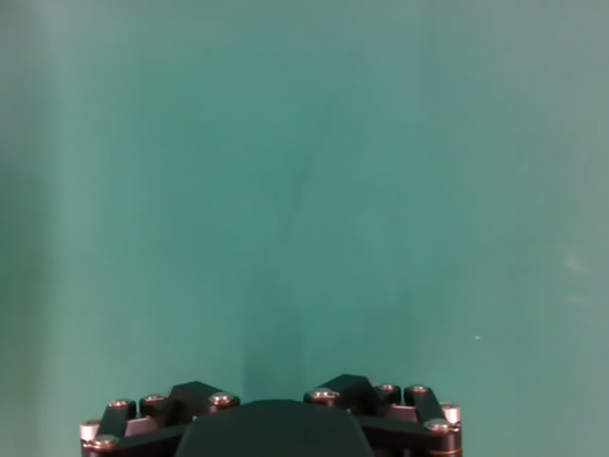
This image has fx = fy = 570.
Prompt: What distance is point x=58, y=201 from the camera at (metres)?
Response: 0.299

Prompt: For the log: distance between point x=383, y=218 and point x=527, y=292 (metres)?
Response: 0.082

Prompt: Along the viewing direction, how far away is point x=541, y=146 (metres)?
Response: 0.304

Prompt: What's the distance from my viewpoint to point x=588, y=425 (metres)?
Response: 0.298

Prompt: how far between point x=541, y=146 and point x=588, y=425
Give it in metres.
Response: 0.144

Prompt: So how far is point x=333, y=89 from point x=34, y=241 (metres)?
Response: 0.177

